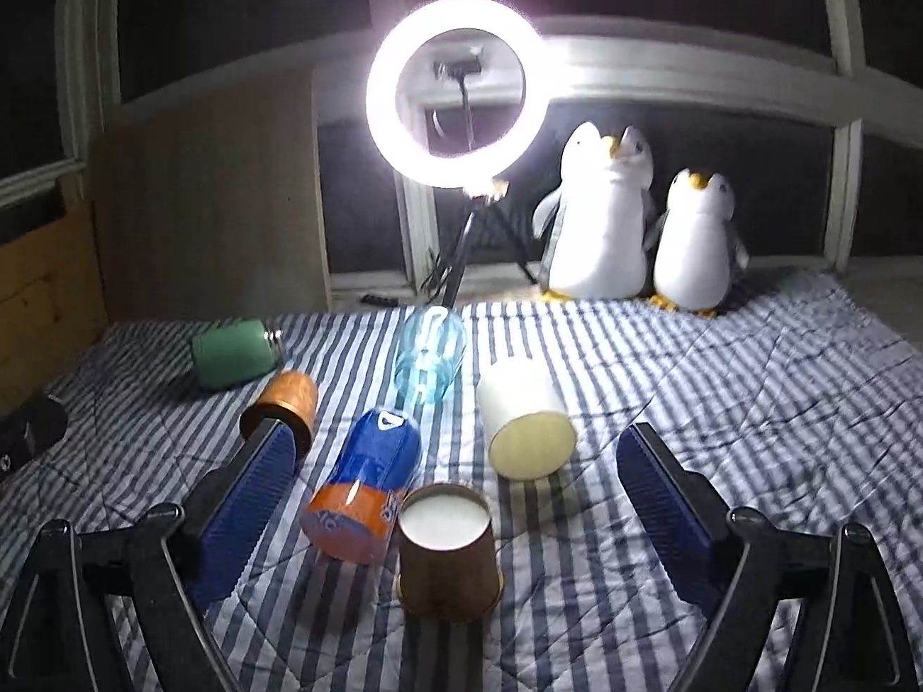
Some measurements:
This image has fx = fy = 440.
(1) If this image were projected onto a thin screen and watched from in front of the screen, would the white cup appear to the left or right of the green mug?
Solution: right
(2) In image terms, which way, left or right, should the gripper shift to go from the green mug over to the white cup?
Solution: right
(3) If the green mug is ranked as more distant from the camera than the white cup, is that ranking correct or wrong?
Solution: correct
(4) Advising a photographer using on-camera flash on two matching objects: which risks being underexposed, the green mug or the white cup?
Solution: the green mug
